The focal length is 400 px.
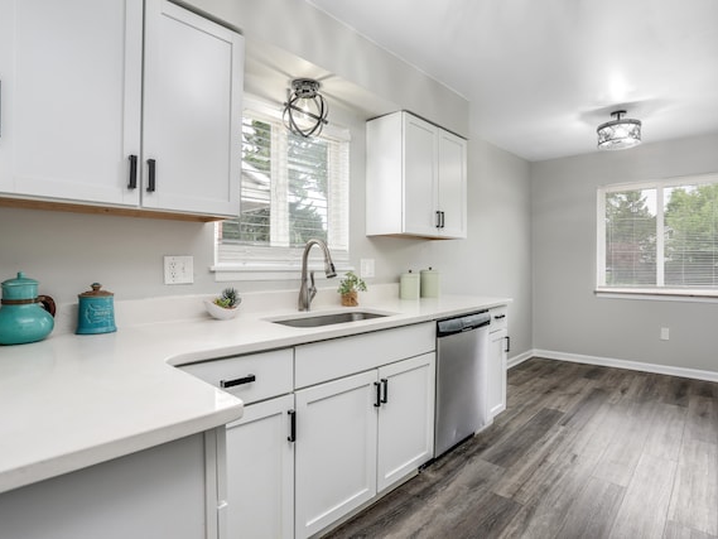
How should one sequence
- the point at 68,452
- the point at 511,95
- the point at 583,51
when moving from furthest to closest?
the point at 511,95 > the point at 583,51 > the point at 68,452

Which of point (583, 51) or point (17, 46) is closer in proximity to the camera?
point (17, 46)

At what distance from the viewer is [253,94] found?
207 centimetres

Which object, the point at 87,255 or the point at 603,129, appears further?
the point at 603,129

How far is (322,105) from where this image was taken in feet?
6.89

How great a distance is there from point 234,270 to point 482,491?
1.66 meters

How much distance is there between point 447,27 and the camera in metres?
2.05

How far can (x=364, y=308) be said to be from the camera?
7.48 ft

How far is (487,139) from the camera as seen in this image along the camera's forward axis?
3919mm

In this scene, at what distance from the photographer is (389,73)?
2.28m

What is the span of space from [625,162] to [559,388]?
249 centimetres

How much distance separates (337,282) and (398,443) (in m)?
0.99

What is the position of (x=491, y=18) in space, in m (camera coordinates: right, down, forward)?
(0.67, -1.27, 1.97)

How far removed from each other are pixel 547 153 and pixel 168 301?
4.19 metres

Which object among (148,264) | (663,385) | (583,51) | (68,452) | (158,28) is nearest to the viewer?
(68,452)

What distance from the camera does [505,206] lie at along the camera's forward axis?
4265 mm

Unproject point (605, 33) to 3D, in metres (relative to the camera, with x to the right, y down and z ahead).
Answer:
(1.32, -1.26, 2.06)

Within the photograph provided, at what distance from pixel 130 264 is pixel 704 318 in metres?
4.73

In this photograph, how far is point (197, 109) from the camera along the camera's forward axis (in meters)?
1.54

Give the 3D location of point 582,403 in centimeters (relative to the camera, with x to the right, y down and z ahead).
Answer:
(184, 110, 318)

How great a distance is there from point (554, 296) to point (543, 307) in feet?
0.64

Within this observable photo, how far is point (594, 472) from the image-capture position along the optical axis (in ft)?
6.99

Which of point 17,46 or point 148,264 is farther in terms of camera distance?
point 148,264
